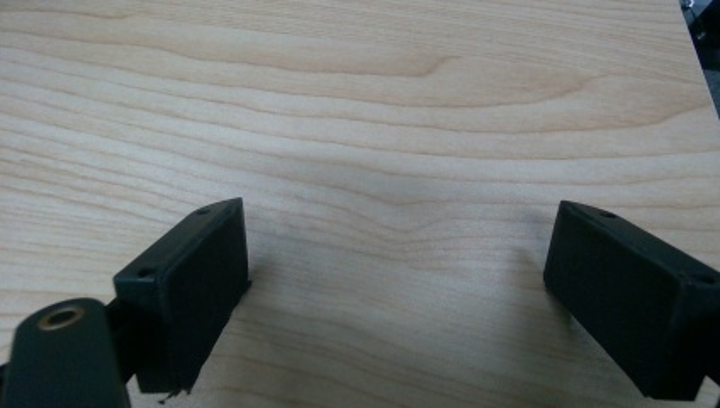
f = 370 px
the surface at (70, 352) observed depth (centimetres) ... 4.9
camera-to-surface at (542, 194) distance (centimetres) ... 11.1
direct distance the surface at (444, 327)–the surface at (542, 194) (centimetres) ... 5.1
the surface at (410, 215) distance from viewpoint (centimetres) ... 10.9
the surface at (642, 164) camera distance (centimetres) ... 11.6
the surface at (450, 119) depth estimate (centimetres) ... 12.5
